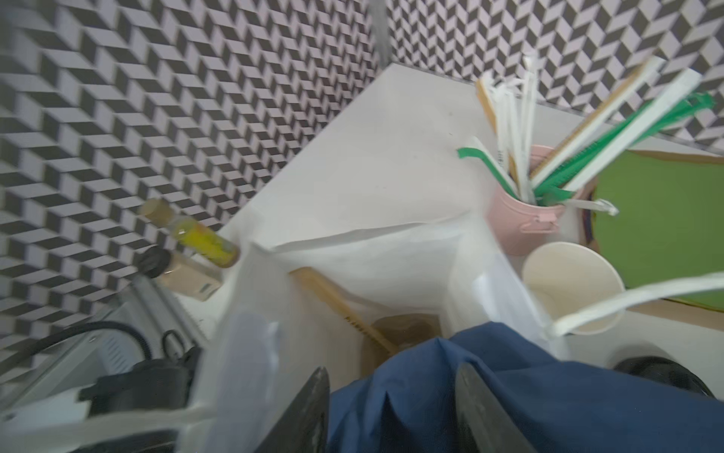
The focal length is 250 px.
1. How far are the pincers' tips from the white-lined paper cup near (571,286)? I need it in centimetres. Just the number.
29.0
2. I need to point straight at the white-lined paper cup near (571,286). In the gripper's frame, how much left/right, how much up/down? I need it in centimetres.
right 21.7 and down 8.9
